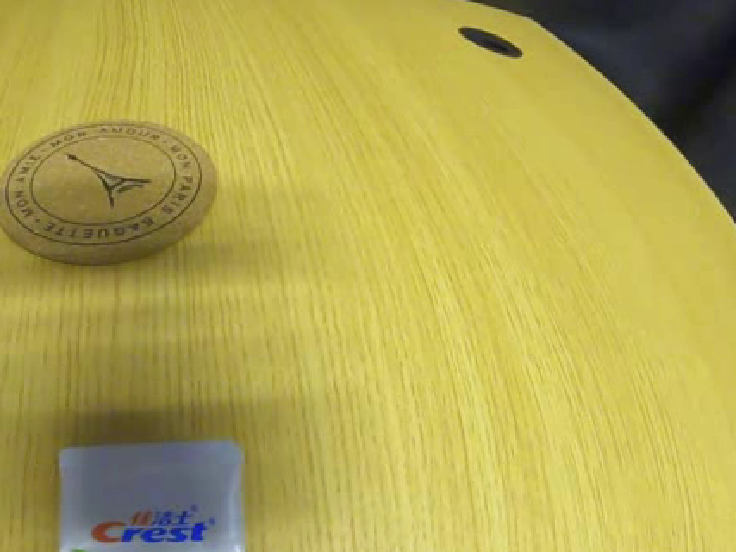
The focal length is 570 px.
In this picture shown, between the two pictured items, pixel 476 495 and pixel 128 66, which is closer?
pixel 476 495

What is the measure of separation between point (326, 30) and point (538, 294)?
0.253 meters

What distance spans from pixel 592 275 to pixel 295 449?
18.4cm

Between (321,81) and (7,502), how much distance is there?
0.937 ft

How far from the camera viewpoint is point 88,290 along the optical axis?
17.6 centimetres

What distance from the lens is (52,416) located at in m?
0.143

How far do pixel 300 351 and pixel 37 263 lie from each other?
0.339ft

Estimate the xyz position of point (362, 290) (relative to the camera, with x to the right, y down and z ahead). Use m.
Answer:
(-0.002, 0.006, 0.211)

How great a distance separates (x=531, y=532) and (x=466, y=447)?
42mm

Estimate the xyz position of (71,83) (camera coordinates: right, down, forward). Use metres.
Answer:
(-0.144, -0.128, 0.257)

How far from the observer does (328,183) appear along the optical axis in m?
0.246

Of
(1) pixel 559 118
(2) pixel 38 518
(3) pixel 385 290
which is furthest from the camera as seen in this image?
(1) pixel 559 118

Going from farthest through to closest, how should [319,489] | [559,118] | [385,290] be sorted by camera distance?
1. [559,118]
2. [385,290]
3. [319,489]

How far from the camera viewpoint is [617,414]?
218 millimetres

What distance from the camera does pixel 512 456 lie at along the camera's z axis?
7.35 inches

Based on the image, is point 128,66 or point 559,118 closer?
point 128,66

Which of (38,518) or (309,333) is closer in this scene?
(38,518)

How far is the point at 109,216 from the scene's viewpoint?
198mm

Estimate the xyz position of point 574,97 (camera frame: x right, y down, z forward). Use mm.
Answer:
(184, -174, 423)

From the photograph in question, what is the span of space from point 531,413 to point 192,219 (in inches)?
6.04

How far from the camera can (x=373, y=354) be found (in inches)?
7.62

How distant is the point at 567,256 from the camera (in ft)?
0.883

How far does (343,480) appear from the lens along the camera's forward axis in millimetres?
161
